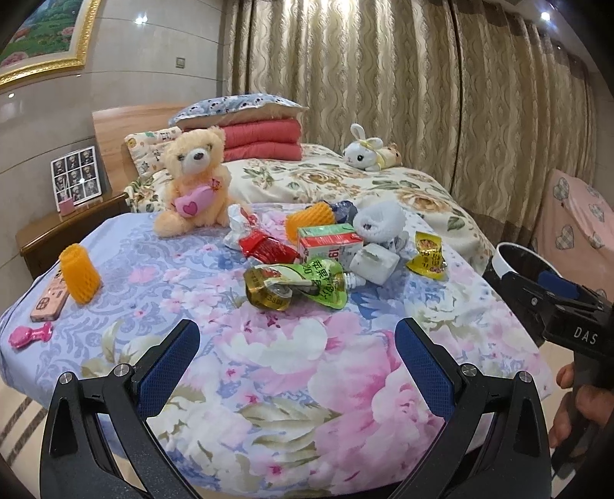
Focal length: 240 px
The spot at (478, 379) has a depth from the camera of 54 mm.
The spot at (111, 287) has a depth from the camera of 275 mm.
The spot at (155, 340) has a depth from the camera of 209 mm.
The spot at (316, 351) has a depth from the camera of 212 mm.
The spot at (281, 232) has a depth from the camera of 442 mm.
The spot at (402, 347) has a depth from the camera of 102 mm.
